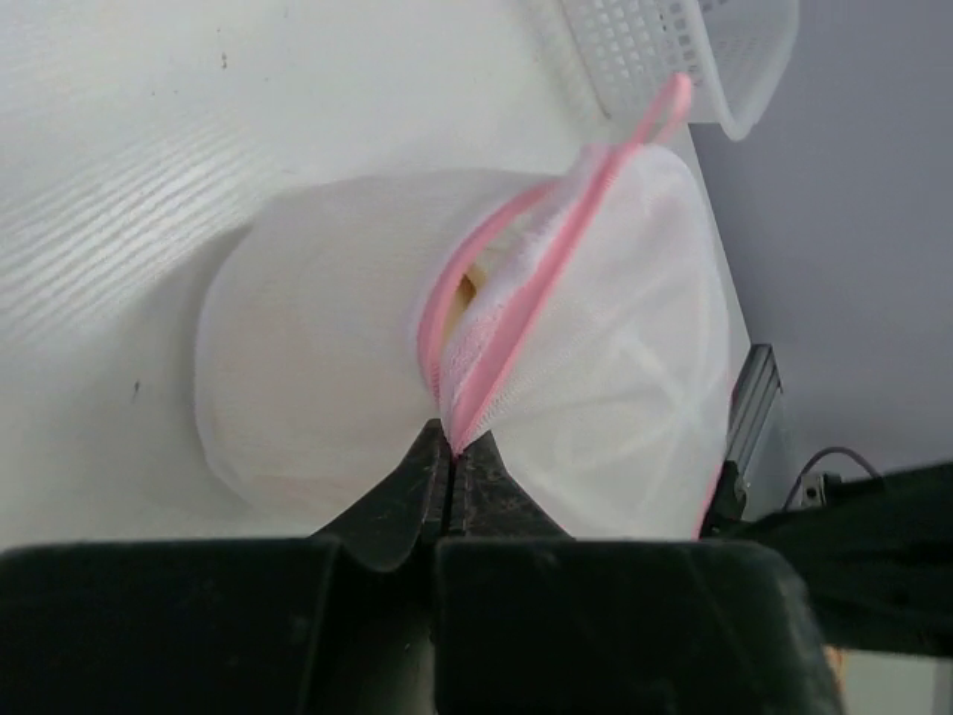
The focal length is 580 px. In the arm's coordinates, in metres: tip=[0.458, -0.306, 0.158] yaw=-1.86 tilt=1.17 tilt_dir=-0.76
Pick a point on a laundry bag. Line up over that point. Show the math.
Laundry bag: at (332, 328)
Going straight down, the gripper lands at: (228, 422)
Error right in the picture: about 0.046 m
Error up in the picture: about 0.043 m
Picture right, in the arm's axes = (cos(yaw), sin(yaw)) = (cos(-1.86), sin(-1.86)) = (-0.285, -0.958)
Picture up, in the arm's axes = (-sin(yaw), cos(yaw)) = (0.958, -0.285)
Move = error right * picture right + error up * picture up = 0.046 * (-0.285, -0.958) + 0.043 * (0.958, -0.285) = (0.028, -0.056) m
Goal = tip + move = (0.458, -0.306) + (0.028, -0.056) = (0.486, -0.362) m
Distance to move = sqrt(0.028^2 + (-0.056)^2) = 0.063 m
Lined up before the move (within 0.02 m)? 0.063 >= 0.02, so no
